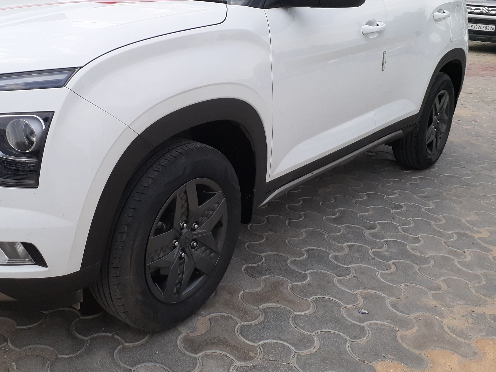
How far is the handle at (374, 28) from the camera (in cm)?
281.2
